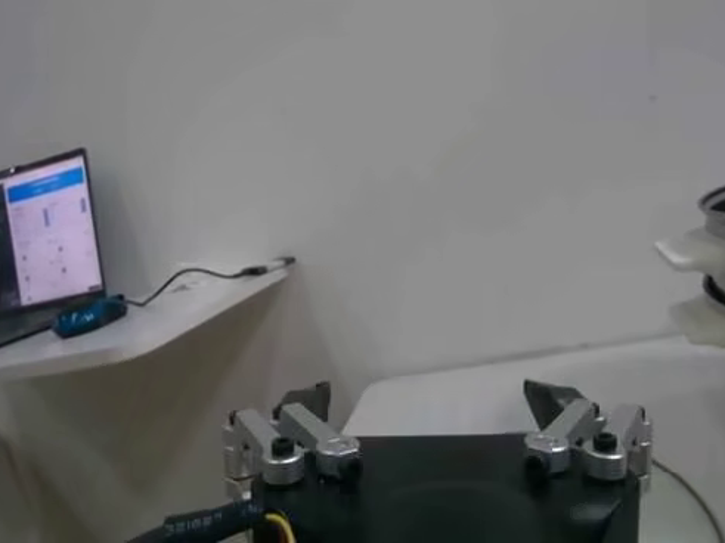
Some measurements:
1. Need the closer of point [148, 521] and point [201, 152] to the camera.
point [201, 152]
2. Quick check: how far is point [262, 27] from point [148, 521]?
889 mm
3. Range to point [502, 431]?
528 mm
4. If you measured from the camera, would point [262, 27] or point [19, 223] be closer?
point [262, 27]
5. How far away does point [366, 270] sit from the point where this was shot?
732 mm
